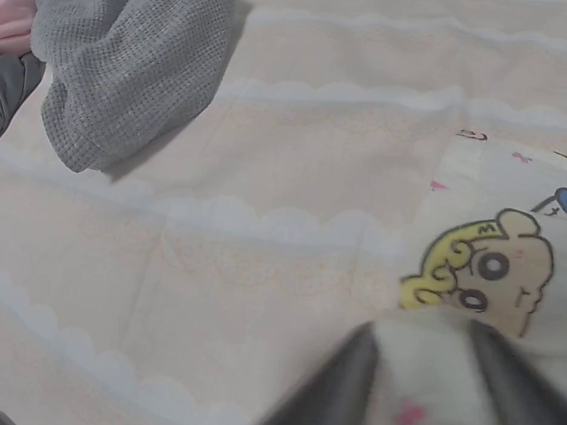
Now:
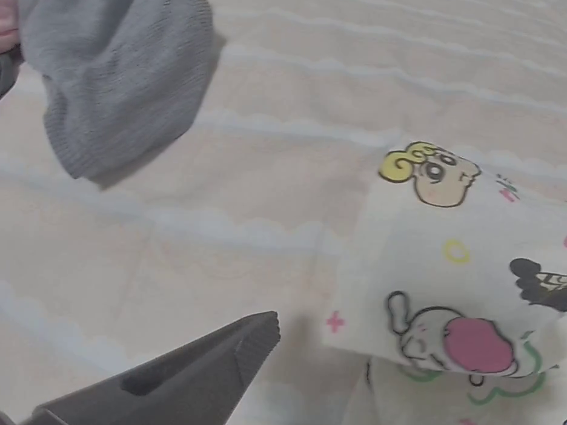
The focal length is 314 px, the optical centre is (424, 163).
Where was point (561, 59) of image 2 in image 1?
out of view
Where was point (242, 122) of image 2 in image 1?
[268, 92]
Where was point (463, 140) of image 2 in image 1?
[540, 100]
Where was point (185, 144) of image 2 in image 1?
[203, 123]
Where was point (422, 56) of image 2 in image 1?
[479, 4]
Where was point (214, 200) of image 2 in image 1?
[233, 187]
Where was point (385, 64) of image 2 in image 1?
[436, 15]
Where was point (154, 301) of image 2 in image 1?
[163, 313]
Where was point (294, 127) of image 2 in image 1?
[329, 93]
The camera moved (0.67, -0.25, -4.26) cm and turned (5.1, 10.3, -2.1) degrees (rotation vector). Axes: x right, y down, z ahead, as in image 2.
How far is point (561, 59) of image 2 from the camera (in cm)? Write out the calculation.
Match in image 1: out of view, so can't triangulate
Depth by eye ≈ 36.2 cm
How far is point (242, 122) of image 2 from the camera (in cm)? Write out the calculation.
Match in image 1: (268, 92)
Lens distortion: too large to triangulate
Depth by eye ≈ 19.1 cm
